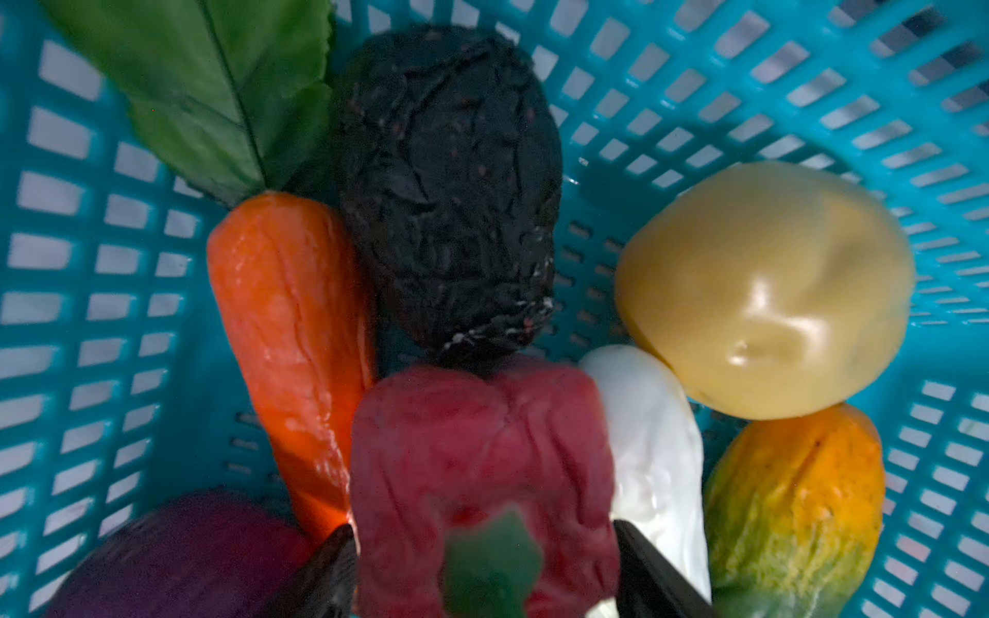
**Someone facing the camera is told to glance toward the carrot located at (289, 321). With 12 o'clock straight ahead, should they glance nearer 9 o'clock or 3 o'clock?**
3 o'clock

**Looking at this photo, which side of the carrot located at (289, 321) holds the red strawberry located at (482, 455), left or right?**
right

